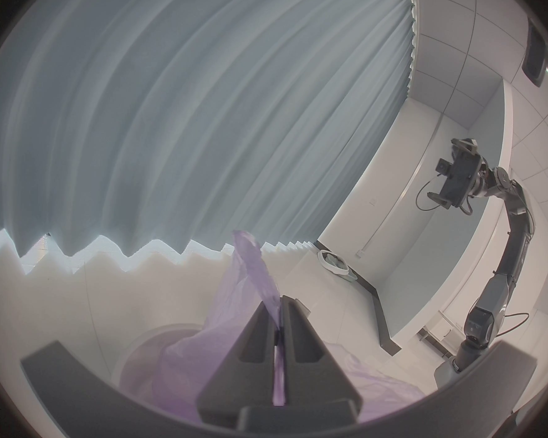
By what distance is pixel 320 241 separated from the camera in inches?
83.80

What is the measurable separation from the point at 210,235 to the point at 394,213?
2062mm

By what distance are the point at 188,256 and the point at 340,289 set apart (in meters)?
1.274

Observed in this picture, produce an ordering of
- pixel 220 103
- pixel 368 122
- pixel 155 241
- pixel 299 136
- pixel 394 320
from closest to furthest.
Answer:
1. pixel 220 103
2. pixel 155 241
3. pixel 299 136
4. pixel 394 320
5. pixel 368 122

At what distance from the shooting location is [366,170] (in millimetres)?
1881

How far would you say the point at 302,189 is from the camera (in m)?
1.038

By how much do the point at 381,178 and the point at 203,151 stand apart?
6.898ft

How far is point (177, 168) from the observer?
0.454 m

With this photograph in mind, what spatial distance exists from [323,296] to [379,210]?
4.614 ft

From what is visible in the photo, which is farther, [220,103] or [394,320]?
[394,320]

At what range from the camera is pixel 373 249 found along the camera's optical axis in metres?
1.823

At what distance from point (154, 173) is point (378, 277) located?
2.334 metres

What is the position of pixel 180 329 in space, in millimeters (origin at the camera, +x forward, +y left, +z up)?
(195, 142, -169)

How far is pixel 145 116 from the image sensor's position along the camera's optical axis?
30.0 centimetres

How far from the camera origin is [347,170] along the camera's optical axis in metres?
1.381

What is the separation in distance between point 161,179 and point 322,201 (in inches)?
51.25

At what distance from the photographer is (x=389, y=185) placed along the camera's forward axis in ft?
5.742

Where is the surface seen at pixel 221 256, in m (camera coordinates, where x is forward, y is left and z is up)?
(0.802, 0.272, -0.194)

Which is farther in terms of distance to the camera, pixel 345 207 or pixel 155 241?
pixel 345 207

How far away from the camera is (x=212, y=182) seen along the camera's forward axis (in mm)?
530

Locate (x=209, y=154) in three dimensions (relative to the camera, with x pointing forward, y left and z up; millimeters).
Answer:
(494, 216, 216)

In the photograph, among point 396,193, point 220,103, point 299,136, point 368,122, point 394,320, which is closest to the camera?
point 220,103

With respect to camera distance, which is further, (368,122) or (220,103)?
(368,122)
